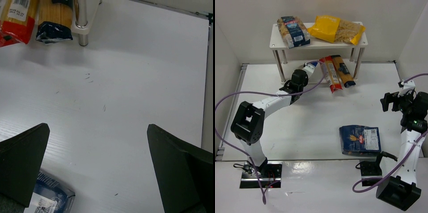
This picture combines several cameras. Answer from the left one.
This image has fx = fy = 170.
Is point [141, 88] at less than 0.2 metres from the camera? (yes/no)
no

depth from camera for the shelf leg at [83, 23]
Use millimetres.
385 millimetres

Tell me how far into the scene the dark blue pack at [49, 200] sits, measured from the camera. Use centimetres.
26.6 centimetres

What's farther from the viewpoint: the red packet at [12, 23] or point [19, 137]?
the red packet at [12, 23]

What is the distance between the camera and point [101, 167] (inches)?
14.1 inches

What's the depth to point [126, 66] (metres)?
0.447 metres

